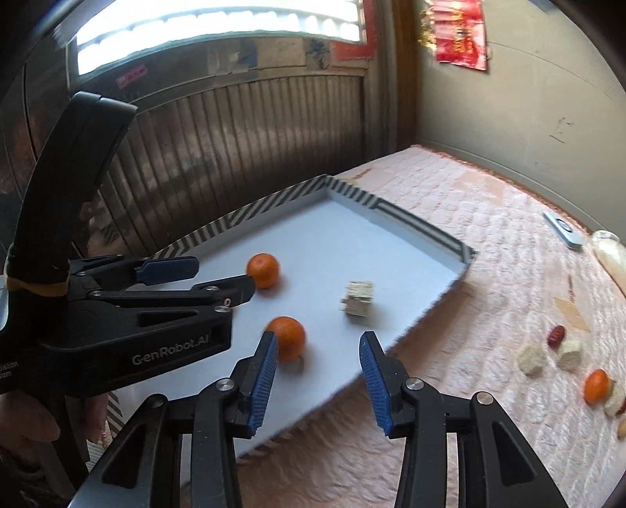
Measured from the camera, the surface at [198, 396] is sixty-eight millimetres away.
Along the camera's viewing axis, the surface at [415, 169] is four hundred fourteen millimetres out.
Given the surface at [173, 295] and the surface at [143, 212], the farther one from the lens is the surface at [143, 212].
